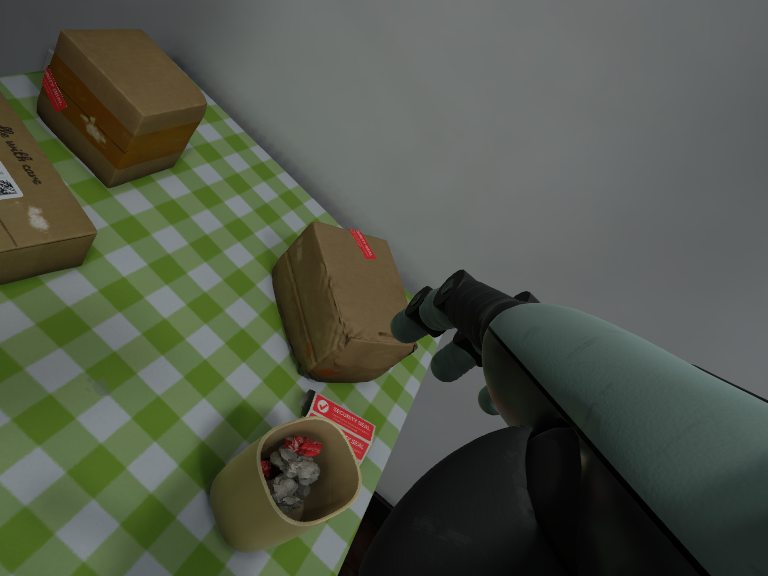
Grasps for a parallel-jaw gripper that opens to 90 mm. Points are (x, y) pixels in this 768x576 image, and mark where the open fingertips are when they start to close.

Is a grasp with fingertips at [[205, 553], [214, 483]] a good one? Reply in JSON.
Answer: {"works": false, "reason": "misses"}

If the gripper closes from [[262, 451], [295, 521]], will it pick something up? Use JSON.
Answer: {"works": false, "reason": "too_narrow"}

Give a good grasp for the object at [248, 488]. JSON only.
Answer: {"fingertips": [[257, 435], [301, 540]]}

